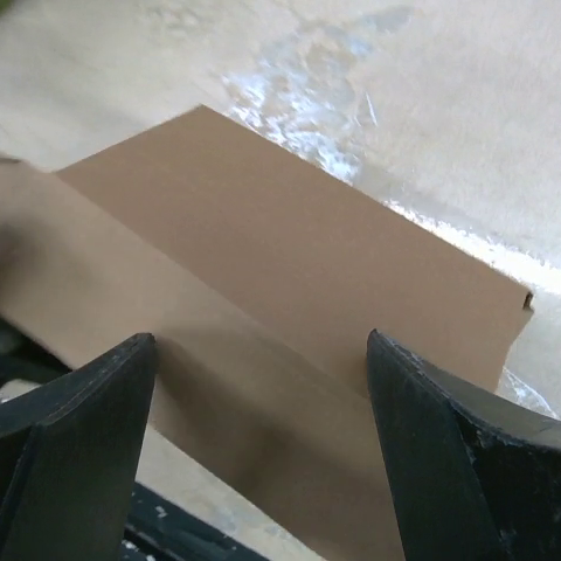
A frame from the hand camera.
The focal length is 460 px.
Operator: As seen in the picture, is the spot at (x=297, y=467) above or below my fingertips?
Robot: In the picture, the spot at (x=297, y=467) is below the fingertips.
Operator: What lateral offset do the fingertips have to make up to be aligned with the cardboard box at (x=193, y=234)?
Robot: That's 2.4 cm left.
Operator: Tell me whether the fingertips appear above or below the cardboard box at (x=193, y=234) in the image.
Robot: In the image, the fingertips are below the cardboard box at (x=193, y=234).
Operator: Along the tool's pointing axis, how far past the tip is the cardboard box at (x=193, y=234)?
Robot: Close to 3.8 cm.
